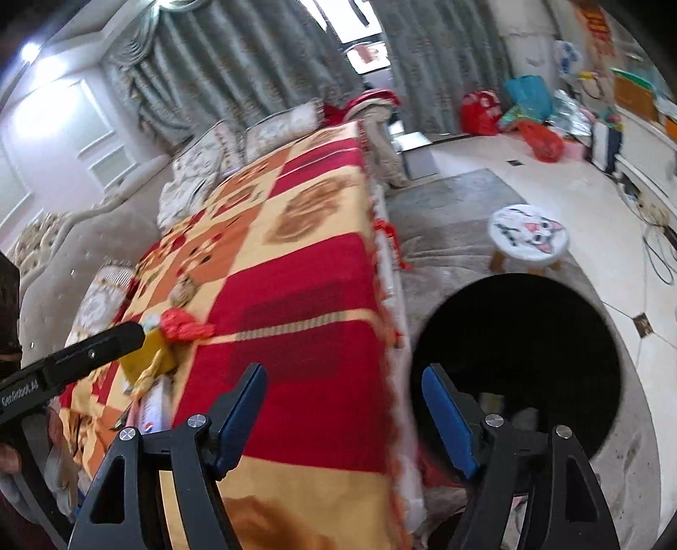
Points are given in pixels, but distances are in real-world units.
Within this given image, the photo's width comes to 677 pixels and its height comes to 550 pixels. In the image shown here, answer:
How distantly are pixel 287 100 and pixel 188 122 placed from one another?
0.895m

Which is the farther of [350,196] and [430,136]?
[430,136]

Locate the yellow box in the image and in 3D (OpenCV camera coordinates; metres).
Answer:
[148,356], at (-0.277, 0.080, 0.297)

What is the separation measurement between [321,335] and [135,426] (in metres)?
0.271

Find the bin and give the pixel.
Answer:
(521, 351)

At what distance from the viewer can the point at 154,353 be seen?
299 millimetres

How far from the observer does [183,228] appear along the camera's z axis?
1180 mm

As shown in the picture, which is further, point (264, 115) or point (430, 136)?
point (430, 136)

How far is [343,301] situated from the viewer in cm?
26.9

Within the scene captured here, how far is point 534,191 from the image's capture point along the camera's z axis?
91.8 centimetres

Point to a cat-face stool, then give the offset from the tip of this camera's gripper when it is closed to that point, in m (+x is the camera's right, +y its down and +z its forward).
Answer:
(529, 237), offset (0.542, -0.219, 0.463)

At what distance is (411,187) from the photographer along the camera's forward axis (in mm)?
1290

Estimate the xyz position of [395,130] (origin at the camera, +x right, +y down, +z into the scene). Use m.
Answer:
(0.459, -1.424, 1.809)

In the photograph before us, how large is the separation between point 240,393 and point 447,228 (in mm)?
1074

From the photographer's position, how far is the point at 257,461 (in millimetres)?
190

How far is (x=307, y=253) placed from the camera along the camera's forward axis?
352mm

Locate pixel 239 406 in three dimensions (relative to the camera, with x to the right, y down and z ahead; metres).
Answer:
(-0.037, 0.038, 0.084)

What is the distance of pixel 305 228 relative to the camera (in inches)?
15.72

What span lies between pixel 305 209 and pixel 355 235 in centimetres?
15.8

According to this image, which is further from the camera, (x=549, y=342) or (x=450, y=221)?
(x=450, y=221)
